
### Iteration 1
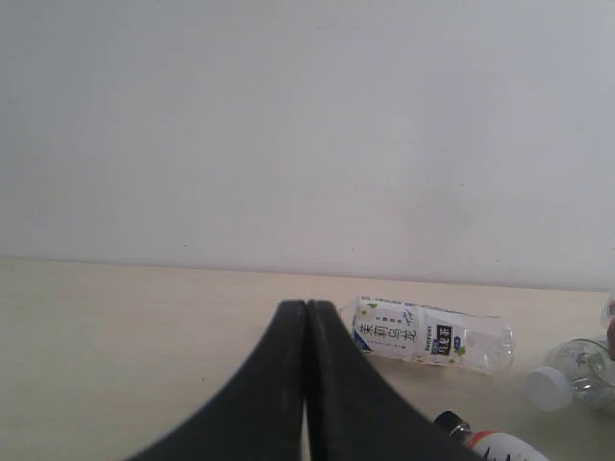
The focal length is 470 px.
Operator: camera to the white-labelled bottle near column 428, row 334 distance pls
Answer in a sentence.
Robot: The range from the camera to the white-labelled bottle near column 428, row 334 is 0.501 m.
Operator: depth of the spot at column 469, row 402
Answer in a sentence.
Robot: In this image, the depth of the spot at column 469, row 402 is roughly 0.481 m.

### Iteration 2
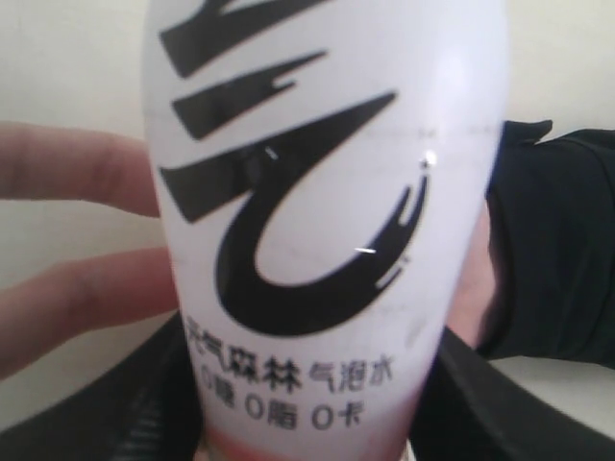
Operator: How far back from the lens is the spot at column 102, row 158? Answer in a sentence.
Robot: The range from the camera to the spot at column 102, row 158 is 0.113 m.
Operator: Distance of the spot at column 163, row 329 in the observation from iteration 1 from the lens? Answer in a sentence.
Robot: From the lens, the spot at column 163, row 329 in the observation from iteration 1 is about 0.538 m away.
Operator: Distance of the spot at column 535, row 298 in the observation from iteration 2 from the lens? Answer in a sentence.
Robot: From the lens, the spot at column 535, row 298 in the observation from iteration 2 is about 0.175 m away.

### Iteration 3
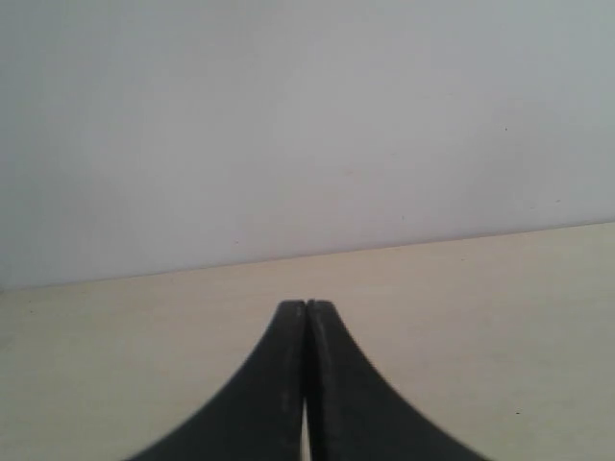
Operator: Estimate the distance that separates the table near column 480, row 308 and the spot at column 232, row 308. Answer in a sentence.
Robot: The Euclidean distance from the table near column 480, row 308 to the spot at column 232, row 308 measures 0.296 m.
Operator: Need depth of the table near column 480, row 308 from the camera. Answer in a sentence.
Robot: The depth of the table near column 480, row 308 is 0.548 m.
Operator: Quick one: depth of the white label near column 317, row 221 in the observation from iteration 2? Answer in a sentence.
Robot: In camera coordinates, the white label near column 317, row 221 in the observation from iteration 2 has a depth of 0.061 m.
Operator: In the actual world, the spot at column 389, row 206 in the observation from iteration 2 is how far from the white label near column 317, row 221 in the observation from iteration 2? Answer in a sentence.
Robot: The distance from the spot at column 389, row 206 in the observation from iteration 2 to the white label near column 317, row 221 in the observation from iteration 2 is 0.010 m.
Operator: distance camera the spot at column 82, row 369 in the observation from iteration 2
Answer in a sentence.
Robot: The camera is separated from the spot at column 82, row 369 in the observation from iteration 2 by 0.162 m.
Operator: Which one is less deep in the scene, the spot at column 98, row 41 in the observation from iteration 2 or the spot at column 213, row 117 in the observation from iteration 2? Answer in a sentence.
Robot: Between the spot at column 98, row 41 in the observation from iteration 2 and the spot at column 213, row 117 in the observation from iteration 2, the one closer to the camera is the spot at column 213, row 117 in the observation from iteration 2.
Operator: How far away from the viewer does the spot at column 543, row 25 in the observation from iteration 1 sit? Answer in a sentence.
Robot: Relative to the camera, the spot at column 543, row 25 in the observation from iteration 1 sits at a depth of 0.647 m.
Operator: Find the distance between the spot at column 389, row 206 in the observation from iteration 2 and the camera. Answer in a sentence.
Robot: The spot at column 389, row 206 in the observation from iteration 2 appears at a camera distance of 0.061 m.
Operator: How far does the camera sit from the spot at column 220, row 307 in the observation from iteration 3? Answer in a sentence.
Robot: The photo places the spot at column 220, row 307 in the observation from iteration 3 at a depth of 0.594 m.
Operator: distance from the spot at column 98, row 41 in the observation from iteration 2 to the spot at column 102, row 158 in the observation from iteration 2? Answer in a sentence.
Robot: The real-world distance between the spot at column 98, row 41 in the observation from iteration 2 and the spot at column 102, row 158 in the observation from iteration 2 is approximately 0.102 m.
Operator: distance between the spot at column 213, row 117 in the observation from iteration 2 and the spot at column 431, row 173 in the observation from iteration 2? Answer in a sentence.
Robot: Measured point to point, the spot at column 213, row 117 in the observation from iteration 2 and the spot at column 431, row 173 in the observation from iteration 2 are 0.029 m apart.
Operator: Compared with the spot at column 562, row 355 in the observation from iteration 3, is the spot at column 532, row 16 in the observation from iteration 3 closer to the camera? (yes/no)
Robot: no
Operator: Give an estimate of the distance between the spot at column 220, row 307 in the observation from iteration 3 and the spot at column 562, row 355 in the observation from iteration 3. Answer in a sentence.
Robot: The straight-line distance between the spot at column 220, row 307 in the observation from iteration 3 and the spot at column 562, row 355 in the observation from iteration 3 is 0.379 m.
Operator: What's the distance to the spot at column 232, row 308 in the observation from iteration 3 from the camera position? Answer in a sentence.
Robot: The spot at column 232, row 308 in the observation from iteration 3 lies at roughly 0.589 m from the camera.
